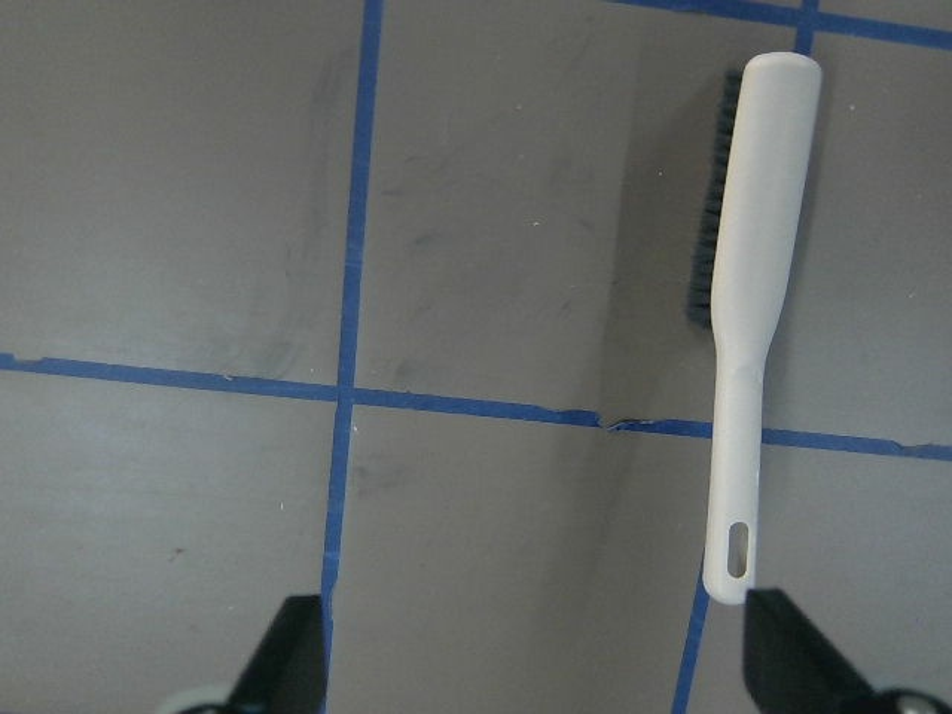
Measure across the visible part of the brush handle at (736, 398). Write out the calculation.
True span ~ 27.2 cm
Edges: (711, 595), (783, 52)
Span in pixels = sqrt((783 - 711)**2 + (595 - 52)**2) = 548 px
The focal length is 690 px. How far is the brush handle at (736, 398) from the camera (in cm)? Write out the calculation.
Distance = focal length * true span / span in pixels = 690 * 27.2 / 548 = 34.2 cm
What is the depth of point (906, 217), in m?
0.399
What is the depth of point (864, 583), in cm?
44.6
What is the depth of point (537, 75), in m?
0.375
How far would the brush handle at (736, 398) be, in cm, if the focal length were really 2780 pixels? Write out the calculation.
Distance = focal length * true span / span in pixels = 2780 * 27.2 / 548 = 138.0 cm
